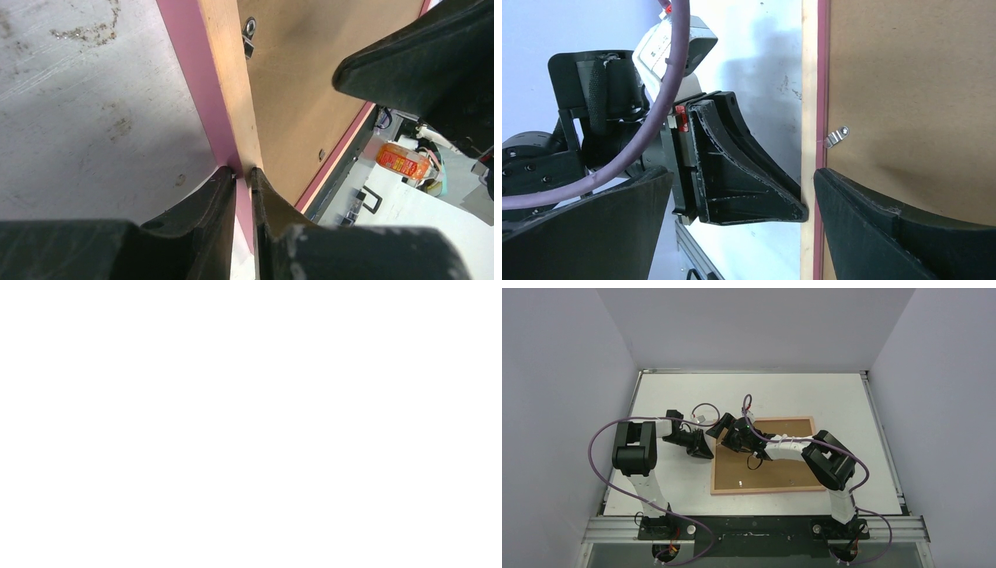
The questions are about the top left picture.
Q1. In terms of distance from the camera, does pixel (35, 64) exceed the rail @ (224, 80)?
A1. no

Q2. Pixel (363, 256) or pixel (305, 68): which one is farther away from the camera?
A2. pixel (305, 68)

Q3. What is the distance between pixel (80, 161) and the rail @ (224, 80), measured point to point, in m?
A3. 0.055 metres

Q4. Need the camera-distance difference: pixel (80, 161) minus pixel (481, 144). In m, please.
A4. -0.046 metres

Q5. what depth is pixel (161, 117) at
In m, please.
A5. 0.108 metres

